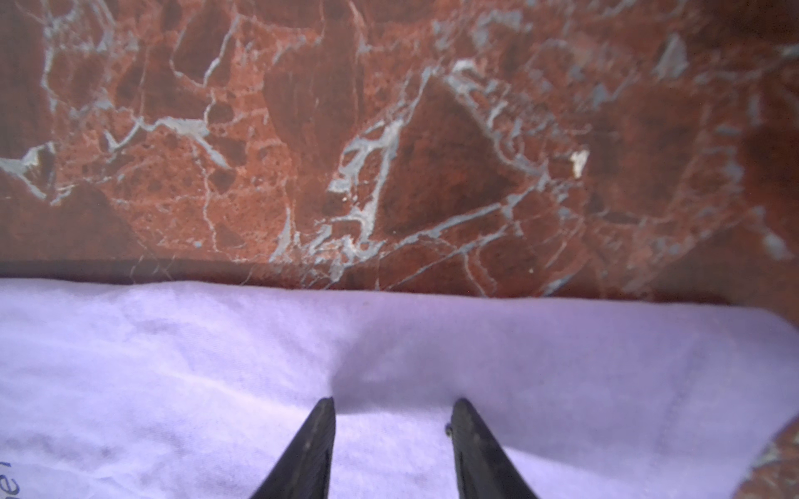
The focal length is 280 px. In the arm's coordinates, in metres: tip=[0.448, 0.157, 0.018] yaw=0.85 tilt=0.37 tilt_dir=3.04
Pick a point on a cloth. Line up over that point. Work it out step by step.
Cloth: pixel (162, 385)
Spot straight below the gripper: (387, 410)
Error right in the picture ≈ -0.092 m
Error up in the picture ≈ -0.003 m
Picture right, in the arm's axes = (cos(yaw), sin(yaw)) = (cos(0.85), sin(0.85)) = (0.660, 0.751)
Picture up, in the arm's axes = (-sin(yaw), cos(yaw)) = (-0.751, 0.660)
Move = error right × picture right + error up × picture up = -0.092 × (0.660, 0.751) + (-0.003) × (-0.751, 0.660) = (-0.058, -0.071) m
Target = tip + move = (0.448, 0.157) + (-0.058, -0.071) = (0.390, 0.086) m
Distance to move = √((-0.058)² + (-0.071)²) = 0.092 m
Already lined up (within 0.02 m)? 0.092 ≥ 0.02, so no
